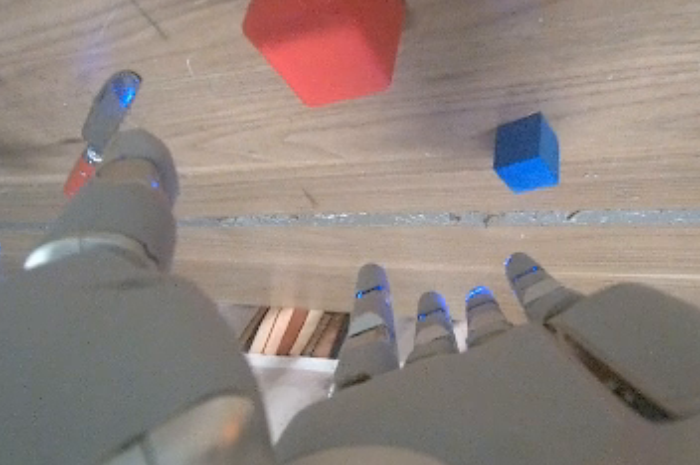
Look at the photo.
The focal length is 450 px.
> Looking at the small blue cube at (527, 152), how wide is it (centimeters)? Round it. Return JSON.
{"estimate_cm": 3}
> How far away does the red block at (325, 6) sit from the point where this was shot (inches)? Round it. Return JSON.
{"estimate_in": 5}
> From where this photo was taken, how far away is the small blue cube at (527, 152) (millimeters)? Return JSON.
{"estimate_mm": 215}
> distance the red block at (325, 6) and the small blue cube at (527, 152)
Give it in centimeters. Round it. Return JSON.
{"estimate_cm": 12}
